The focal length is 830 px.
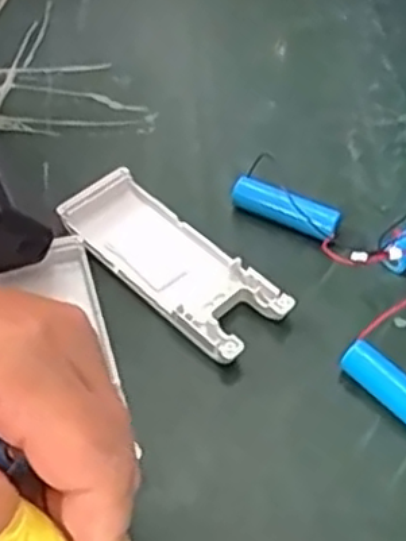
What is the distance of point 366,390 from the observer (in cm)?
32.1

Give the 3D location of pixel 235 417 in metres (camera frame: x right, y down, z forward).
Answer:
(0.012, 0.055, 0.319)

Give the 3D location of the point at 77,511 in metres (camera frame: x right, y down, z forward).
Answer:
(-0.034, 0.065, 0.232)

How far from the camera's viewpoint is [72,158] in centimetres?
40.0

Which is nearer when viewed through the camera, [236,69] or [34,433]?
[34,433]

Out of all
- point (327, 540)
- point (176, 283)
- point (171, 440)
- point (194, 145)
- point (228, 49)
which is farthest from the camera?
point (228, 49)

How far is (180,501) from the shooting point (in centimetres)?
30.8

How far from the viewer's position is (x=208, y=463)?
1.023 feet

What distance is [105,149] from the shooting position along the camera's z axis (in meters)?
0.406

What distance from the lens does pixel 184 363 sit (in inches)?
13.16

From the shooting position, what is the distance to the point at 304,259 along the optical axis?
36.4 cm

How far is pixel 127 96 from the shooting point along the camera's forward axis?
428 mm

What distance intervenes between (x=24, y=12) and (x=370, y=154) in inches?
8.34

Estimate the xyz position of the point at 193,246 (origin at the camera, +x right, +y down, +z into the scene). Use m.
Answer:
(-0.004, -0.011, 0.364)

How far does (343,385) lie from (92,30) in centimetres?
25.3

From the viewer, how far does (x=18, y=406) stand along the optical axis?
0.728ft

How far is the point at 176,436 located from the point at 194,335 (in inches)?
1.58

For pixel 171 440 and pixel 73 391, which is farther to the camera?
pixel 171 440

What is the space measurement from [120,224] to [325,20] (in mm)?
190

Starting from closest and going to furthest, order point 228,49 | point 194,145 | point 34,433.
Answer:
point 34,433, point 194,145, point 228,49

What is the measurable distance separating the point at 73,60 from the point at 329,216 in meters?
0.173

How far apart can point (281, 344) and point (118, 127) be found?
0.146 metres

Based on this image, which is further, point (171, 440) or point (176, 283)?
point (176, 283)
